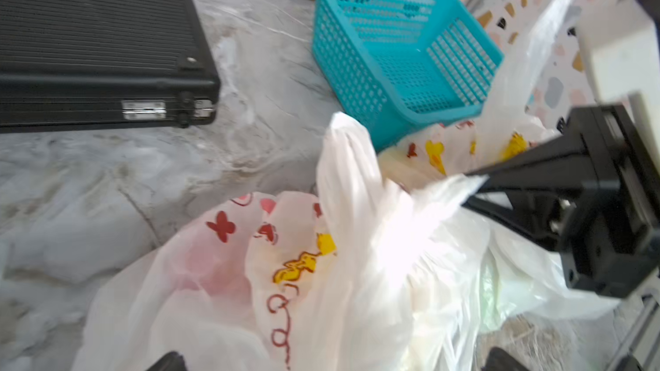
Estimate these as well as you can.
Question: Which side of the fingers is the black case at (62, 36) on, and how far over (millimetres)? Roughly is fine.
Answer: 216 millimetres to the left

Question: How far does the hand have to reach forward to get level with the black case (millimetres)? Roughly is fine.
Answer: 201 millimetres

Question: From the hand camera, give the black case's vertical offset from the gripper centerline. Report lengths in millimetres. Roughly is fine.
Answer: 88 millimetres up

